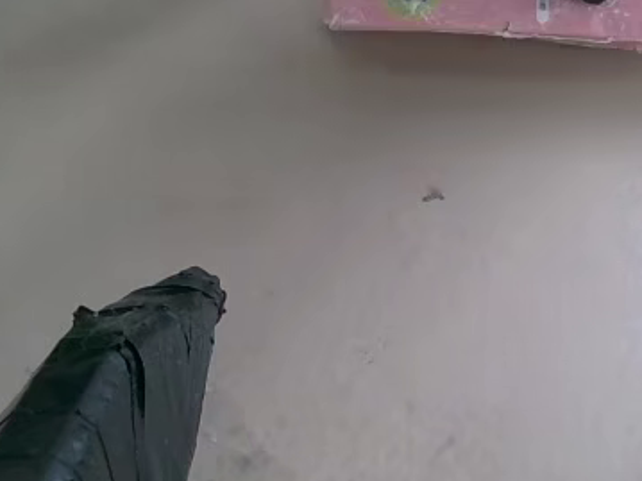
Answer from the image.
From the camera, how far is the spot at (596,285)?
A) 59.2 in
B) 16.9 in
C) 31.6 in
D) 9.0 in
D
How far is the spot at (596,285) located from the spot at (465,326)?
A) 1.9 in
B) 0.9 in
A
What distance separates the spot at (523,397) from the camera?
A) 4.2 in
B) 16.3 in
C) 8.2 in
C
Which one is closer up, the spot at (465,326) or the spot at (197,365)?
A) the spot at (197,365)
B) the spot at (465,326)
A
